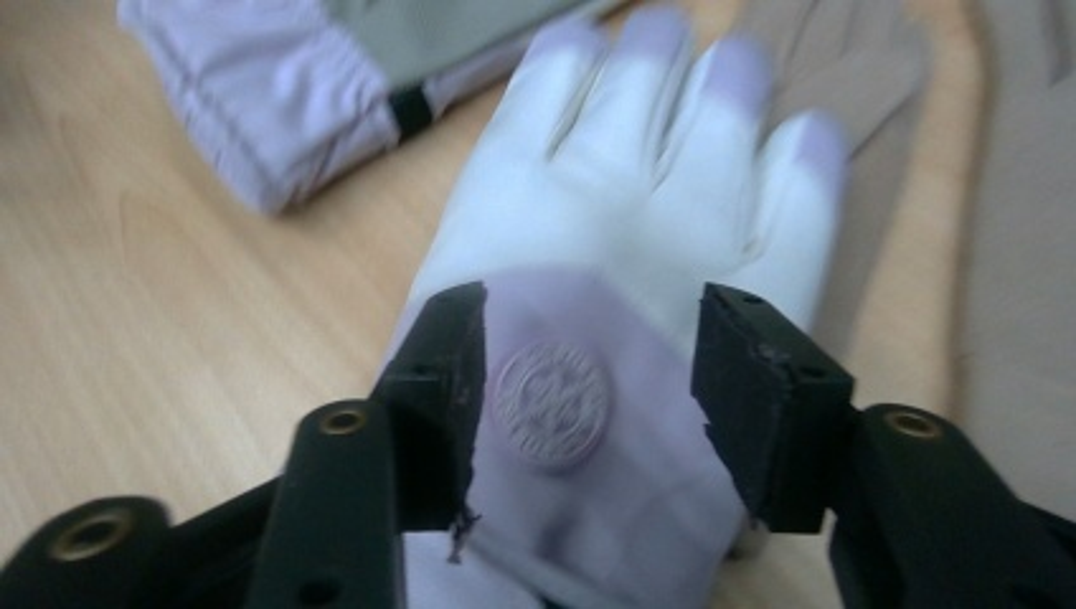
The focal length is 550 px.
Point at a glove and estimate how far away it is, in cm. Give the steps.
Position in the image: (623, 204)
Edge pixels: (515, 576), (698, 59)
Apparent span = sqrt((698 - 515)**2 + (576 - 59)**2) = 548 px
Actual span ~ 15.3 cm
Depth = focal length * actual span / apparent span = 550 * 15.3 / 548 = 15.4 cm
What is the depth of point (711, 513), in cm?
12.3
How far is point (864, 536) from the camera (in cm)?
6.3
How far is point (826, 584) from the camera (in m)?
0.144
